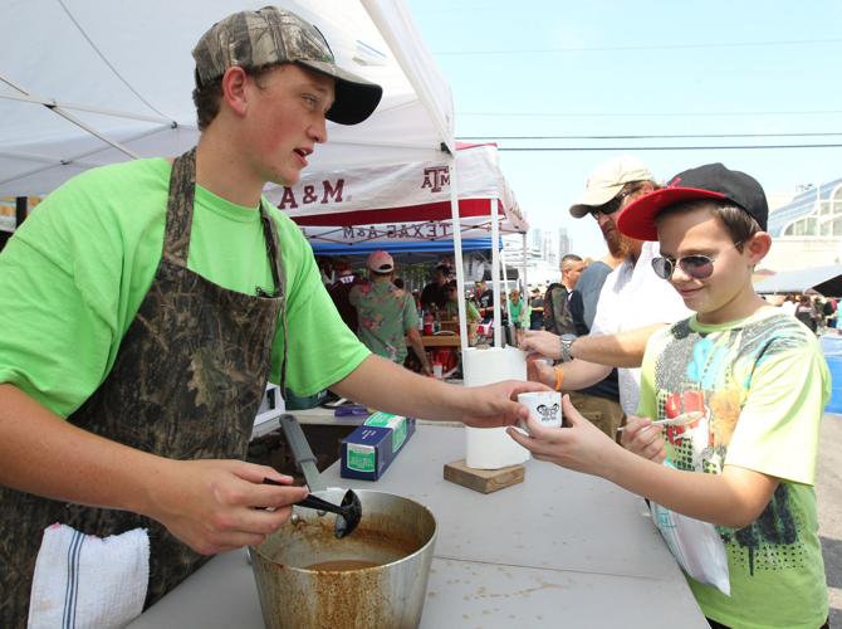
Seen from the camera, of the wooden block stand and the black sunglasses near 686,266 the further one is the wooden block stand.
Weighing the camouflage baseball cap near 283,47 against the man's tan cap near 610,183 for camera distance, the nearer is the camouflage baseball cap.
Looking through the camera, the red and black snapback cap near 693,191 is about thirty-seven inches away.
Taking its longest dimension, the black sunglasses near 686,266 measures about six inches.
